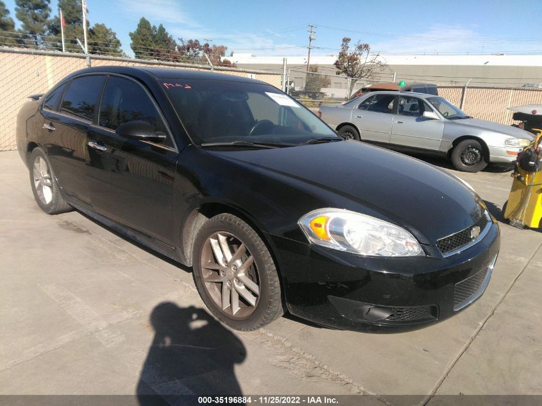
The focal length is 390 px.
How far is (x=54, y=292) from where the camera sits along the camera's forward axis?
2932 millimetres

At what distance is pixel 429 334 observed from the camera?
264 cm

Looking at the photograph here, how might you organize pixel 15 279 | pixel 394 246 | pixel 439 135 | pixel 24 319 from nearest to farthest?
pixel 394 246, pixel 24 319, pixel 15 279, pixel 439 135

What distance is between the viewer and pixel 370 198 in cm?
231

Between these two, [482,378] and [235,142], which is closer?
[482,378]

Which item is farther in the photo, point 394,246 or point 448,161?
point 448,161

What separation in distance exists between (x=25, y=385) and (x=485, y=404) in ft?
8.00

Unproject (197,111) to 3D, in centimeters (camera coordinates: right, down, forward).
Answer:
(-57, -71, 299)

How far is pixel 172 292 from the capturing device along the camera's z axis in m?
2.99

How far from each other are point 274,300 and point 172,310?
882mm

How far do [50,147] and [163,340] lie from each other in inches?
107

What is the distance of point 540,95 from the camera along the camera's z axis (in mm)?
16516

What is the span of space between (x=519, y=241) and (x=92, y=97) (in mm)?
4798

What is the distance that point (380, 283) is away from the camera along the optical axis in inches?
80.2

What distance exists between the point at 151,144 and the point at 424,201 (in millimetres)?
1957

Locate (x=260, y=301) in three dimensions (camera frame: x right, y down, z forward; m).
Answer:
(-0.06, 0.60, 2.36)

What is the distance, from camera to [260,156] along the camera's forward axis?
2686 mm

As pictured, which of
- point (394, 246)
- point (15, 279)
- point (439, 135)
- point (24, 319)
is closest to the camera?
point (394, 246)

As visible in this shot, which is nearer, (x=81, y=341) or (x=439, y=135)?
(x=81, y=341)

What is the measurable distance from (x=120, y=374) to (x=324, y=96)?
1009 inches

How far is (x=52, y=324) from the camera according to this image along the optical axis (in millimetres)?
2557

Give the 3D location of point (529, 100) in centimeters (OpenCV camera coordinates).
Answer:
(1108, -440, 1667)

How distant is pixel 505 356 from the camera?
96.7 inches
